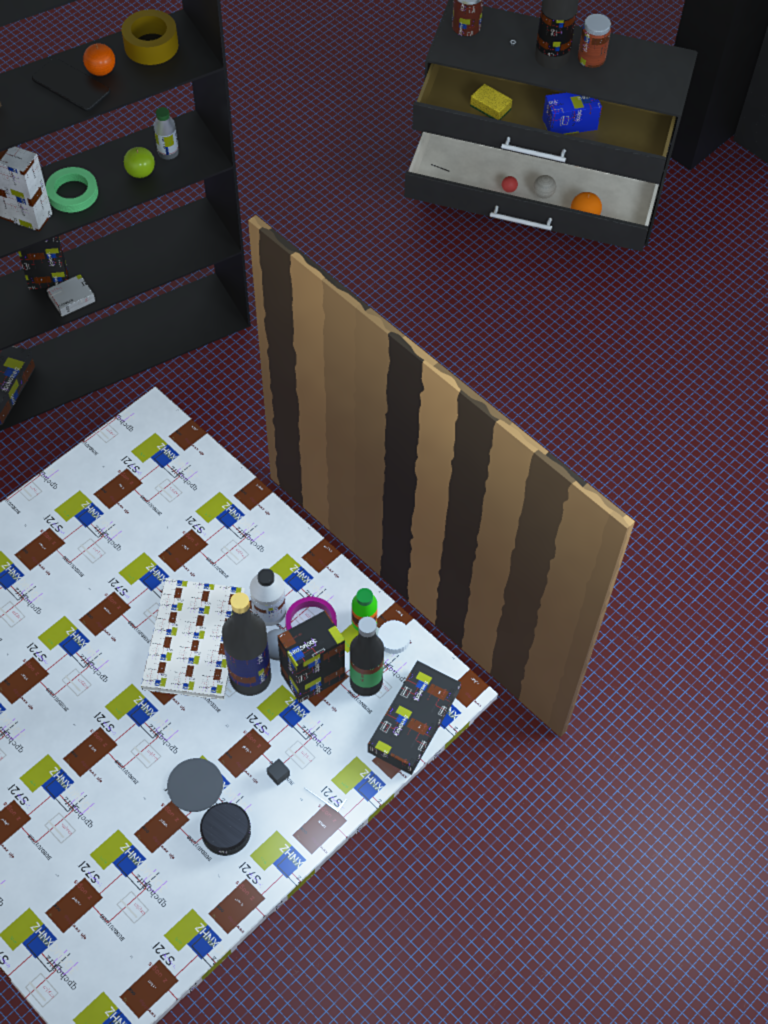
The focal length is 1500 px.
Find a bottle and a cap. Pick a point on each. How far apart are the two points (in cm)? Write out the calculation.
Bottle: pixel (246, 648), depth ≈ 251.7 cm
Cap: pixel (394, 636), depth ≈ 272.5 cm
Offset across the image ≈ 25.1 cm
Depth offset = 272.5 - 251.7 = 20.8 cm
Total distance = √(offset across the image² + depth offset²) = √(25.1² + 20.8²) = 32.6 cm
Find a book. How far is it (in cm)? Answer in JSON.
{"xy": [190, 640], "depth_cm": 271.5}
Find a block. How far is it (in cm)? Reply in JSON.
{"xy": [278, 772], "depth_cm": 257.9}
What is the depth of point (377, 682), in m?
2.649
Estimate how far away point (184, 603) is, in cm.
275.3
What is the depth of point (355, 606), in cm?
268.7
